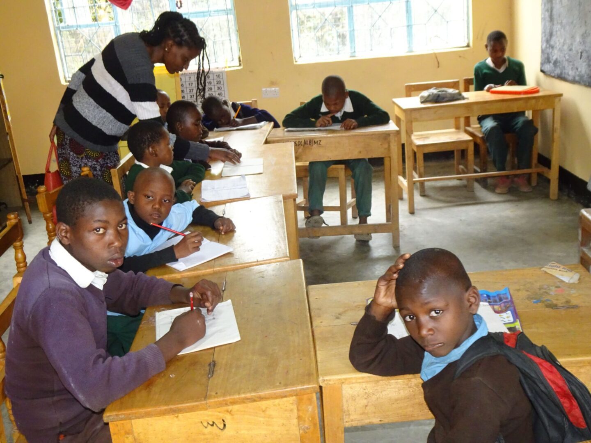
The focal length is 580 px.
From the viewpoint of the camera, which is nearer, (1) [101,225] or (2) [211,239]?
(1) [101,225]

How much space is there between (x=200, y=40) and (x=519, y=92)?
2785mm

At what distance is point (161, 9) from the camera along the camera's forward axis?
5566 mm

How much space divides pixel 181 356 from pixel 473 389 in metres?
0.65

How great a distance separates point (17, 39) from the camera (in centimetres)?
557

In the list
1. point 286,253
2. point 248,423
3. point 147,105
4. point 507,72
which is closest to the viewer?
point 248,423

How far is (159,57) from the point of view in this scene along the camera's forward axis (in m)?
2.71

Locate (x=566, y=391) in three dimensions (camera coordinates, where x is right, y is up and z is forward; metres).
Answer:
(0.54, -0.34, 1.14)

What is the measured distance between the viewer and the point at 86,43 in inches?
223

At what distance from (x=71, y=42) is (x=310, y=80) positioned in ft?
7.81

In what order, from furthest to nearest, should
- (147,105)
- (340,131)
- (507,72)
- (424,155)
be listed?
1. (424,155)
2. (507,72)
3. (340,131)
4. (147,105)

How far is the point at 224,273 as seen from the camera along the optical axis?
5.79 ft

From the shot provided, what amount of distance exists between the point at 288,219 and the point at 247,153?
35.9 inches

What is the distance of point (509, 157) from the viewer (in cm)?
515

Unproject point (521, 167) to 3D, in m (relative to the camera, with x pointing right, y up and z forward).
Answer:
(1.88, 0.45, 4.81)

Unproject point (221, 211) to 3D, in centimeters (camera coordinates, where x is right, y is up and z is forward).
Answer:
(-30, 4, 238)

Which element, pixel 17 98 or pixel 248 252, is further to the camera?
pixel 17 98

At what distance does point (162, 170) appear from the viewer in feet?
7.05

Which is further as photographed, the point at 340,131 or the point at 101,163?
the point at 340,131

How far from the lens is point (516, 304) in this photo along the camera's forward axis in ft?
5.05

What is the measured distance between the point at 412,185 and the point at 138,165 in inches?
99.9

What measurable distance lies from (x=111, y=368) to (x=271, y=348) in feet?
1.15

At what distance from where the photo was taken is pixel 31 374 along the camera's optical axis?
132cm
